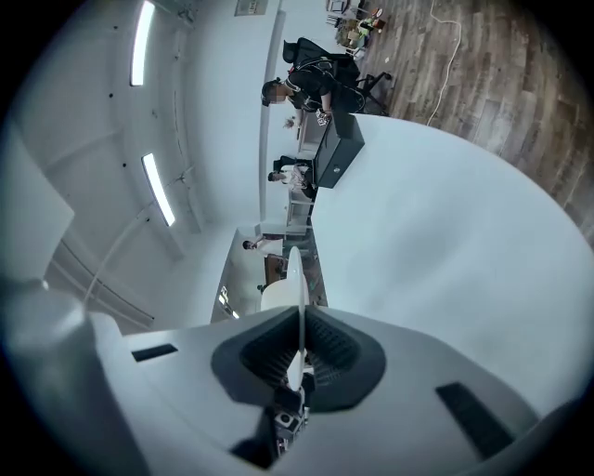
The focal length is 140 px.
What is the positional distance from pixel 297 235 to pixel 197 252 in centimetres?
265.1

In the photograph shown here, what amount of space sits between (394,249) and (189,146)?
11.787 ft

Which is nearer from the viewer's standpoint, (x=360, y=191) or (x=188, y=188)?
(x=360, y=191)

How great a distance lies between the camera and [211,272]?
2527 mm

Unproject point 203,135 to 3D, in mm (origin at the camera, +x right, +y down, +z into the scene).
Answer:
(-1873, -1988, 2019)

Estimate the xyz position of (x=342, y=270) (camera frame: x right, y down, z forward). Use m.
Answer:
(0.133, 0.100, 0.431)

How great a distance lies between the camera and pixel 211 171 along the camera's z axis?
2.57m

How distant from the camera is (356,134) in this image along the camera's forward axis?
0.30 m

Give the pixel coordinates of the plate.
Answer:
[293, 272]

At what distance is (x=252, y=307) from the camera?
4.50 meters

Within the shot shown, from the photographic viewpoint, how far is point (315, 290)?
321.1cm

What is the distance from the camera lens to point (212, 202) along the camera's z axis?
10.060 ft

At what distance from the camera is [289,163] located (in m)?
2.56

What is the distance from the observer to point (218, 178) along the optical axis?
2.71 m

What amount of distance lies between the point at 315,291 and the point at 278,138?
3.38 metres

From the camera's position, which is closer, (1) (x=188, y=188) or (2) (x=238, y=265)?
(1) (x=188, y=188)

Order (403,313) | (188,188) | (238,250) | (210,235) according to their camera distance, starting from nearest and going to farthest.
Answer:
(403,313) → (188,188) → (210,235) → (238,250)

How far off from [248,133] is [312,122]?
1.21 meters
